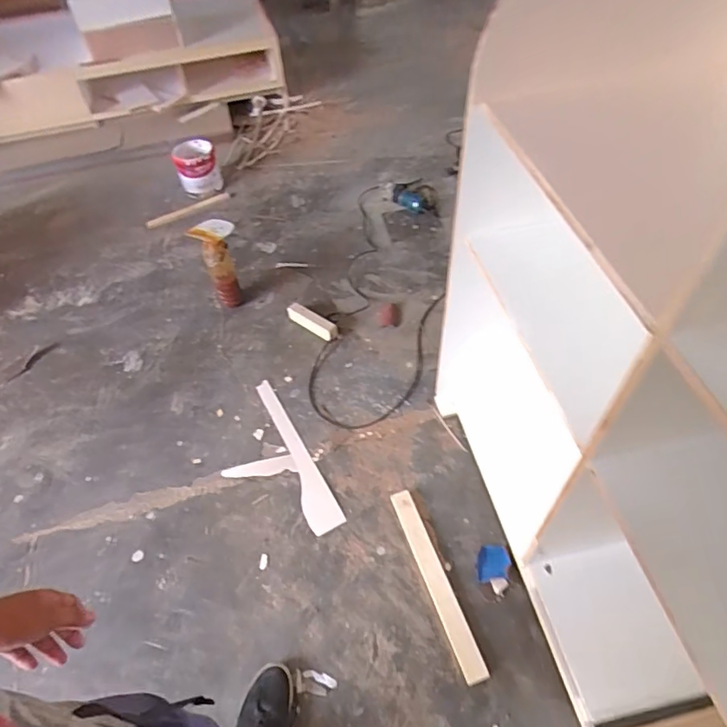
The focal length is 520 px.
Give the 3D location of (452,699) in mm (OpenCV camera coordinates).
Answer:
(195, 738, 1134)

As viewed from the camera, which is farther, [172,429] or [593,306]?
[172,429]

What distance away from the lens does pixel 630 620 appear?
43.72 inches

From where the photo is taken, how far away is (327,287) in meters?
2.060

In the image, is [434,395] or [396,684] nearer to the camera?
[396,684]

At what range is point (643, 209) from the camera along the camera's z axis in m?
1.328

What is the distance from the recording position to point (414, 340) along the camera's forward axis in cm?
183.1

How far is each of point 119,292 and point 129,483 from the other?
887mm

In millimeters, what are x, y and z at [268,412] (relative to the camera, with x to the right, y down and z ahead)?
(-298, 154, 1627)

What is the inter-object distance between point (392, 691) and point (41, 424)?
1.342 meters

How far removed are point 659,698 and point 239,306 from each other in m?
1.659

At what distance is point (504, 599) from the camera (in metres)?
1.257

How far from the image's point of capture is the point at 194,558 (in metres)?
1.367

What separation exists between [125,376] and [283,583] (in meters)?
0.914

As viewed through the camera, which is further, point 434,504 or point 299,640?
point 434,504

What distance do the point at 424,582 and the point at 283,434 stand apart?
1.941 feet

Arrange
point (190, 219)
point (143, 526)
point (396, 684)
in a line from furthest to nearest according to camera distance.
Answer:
point (190, 219) → point (143, 526) → point (396, 684)

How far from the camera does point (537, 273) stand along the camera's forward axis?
4.457 ft

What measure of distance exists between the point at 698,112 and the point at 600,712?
1.265m

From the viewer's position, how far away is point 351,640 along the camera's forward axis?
1.218 metres

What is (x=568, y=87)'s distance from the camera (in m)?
1.016

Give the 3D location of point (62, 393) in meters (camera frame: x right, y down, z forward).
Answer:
(-1.012, 0.100, 1.739)

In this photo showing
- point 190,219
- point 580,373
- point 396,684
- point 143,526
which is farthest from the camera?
point 190,219
